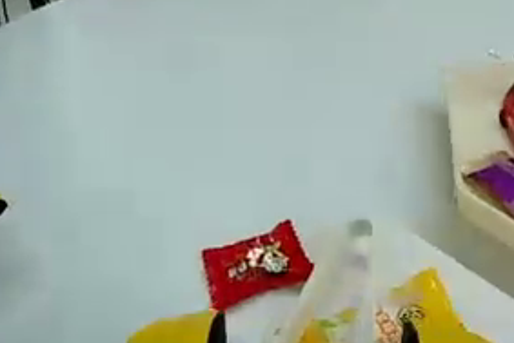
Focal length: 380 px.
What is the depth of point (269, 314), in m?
0.15
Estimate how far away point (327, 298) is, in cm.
15.4
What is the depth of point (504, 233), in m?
0.16
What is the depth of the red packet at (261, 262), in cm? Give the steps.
Physical size ≈ 4.3 cm
Endpoints: (207, 282), (301, 248)
Apparent size = √((301 - 207)² + (282 - 248)²) = 100 px
Depth = focal length × physical size / apparent size = 380 × 4.3 / 100 = 16.3 cm
